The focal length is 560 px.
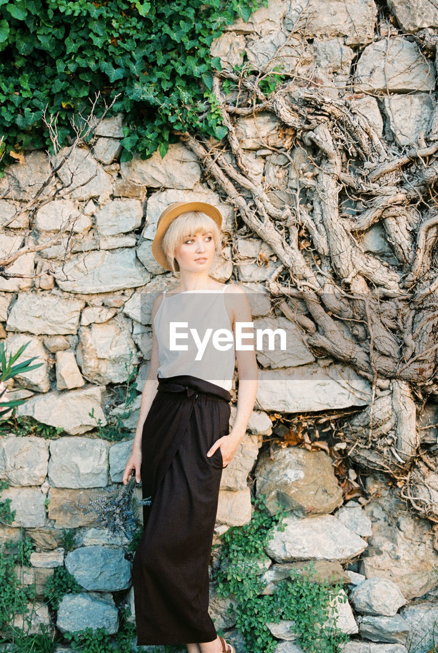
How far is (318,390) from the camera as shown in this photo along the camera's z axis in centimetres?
305

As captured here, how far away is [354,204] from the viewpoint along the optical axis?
3168 millimetres

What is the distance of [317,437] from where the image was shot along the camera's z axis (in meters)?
3.13

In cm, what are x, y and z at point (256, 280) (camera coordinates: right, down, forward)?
(21, -26, 314)

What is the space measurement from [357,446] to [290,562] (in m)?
0.72

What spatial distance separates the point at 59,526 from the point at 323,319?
1843mm

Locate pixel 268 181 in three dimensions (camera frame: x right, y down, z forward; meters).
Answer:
(0.28, -0.82, 3.16)

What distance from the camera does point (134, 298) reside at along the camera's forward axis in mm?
3117

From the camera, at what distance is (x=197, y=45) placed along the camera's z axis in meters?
2.95

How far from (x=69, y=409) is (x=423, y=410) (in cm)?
197

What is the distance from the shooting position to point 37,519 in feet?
9.99

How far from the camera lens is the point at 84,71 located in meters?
2.99

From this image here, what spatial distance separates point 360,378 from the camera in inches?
121

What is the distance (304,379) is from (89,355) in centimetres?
120

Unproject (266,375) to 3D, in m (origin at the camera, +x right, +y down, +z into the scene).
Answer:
(0.26, 0.27, 3.09)

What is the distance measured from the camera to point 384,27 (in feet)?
10.3

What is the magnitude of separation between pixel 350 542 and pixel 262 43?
2780mm

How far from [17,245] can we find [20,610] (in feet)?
6.51
